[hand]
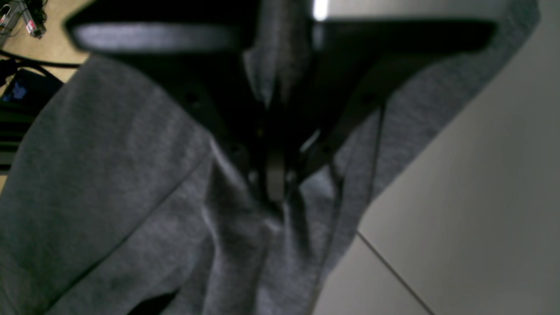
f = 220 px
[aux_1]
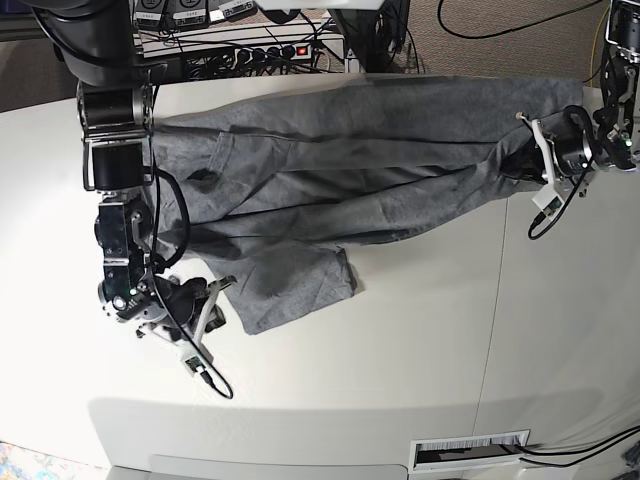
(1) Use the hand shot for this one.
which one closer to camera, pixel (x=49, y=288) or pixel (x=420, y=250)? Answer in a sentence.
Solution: Pixel (x=420, y=250) is nearer.
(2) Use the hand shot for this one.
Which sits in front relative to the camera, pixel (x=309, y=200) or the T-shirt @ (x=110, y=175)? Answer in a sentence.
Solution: It looks like pixel (x=309, y=200) is nearer.
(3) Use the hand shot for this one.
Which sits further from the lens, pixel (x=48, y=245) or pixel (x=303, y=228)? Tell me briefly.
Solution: Pixel (x=48, y=245), by depth.
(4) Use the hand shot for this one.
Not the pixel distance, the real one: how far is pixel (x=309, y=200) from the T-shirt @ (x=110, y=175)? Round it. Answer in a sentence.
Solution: The distance is about 0.12 meters.
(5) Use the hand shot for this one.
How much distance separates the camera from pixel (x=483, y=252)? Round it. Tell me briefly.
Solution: 0.11 meters, roughly.
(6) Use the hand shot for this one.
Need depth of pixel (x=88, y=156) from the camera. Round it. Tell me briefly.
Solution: 0.15 meters.
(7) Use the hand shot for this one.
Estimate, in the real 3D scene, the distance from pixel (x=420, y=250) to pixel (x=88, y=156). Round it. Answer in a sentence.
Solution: It's about 0.20 meters.
